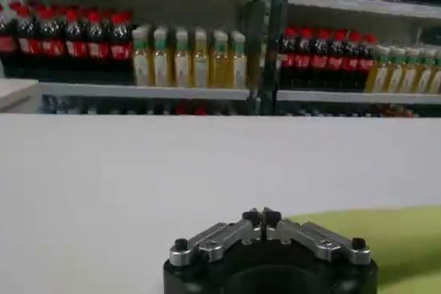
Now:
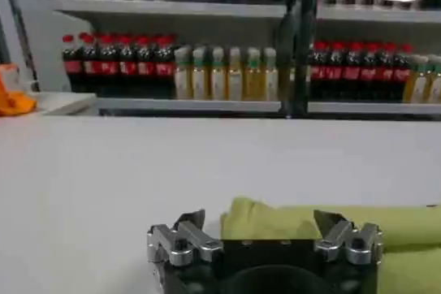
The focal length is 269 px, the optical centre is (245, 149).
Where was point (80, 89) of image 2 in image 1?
[16, 72]
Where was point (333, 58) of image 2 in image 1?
[302, 46]
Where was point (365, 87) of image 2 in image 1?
[332, 76]
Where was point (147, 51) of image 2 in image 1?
[99, 30]
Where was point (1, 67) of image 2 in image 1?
out of view
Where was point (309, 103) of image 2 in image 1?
[278, 91]
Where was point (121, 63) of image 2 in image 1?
[67, 43]
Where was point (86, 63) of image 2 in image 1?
[22, 41]
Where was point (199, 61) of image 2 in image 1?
[161, 43]
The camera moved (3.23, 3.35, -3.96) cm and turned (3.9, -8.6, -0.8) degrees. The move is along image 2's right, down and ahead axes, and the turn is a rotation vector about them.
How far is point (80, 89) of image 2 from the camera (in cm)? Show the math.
In image 1: (16, 72)
Lens distortion: small
Without the rotation = (16, 72) rotated by (-3.9, 8.6, 0.8) degrees = (82, 96)
Parallax in y = 96 − 89 = 7 px, too small to triangulate
Estimated depth ≈ 105.8 cm
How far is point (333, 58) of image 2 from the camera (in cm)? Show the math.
In image 1: (302, 46)
Lens distortion: small
Without the rotation = (302, 46) rotated by (-3.9, 8.6, 0.8) degrees = (345, 64)
Parallax in x = 345 − 333 = 12 px
Pixels from centre = 345 − 245 = 100 px
Depth = (focal length × move right − pixels from centre × move ahead) / parallax = (269 × 3.23 − 100 × (-3.96)) / 12 = (868.87 − (-396)) / 12 = 1264.87 / 12 = 105.4 cm
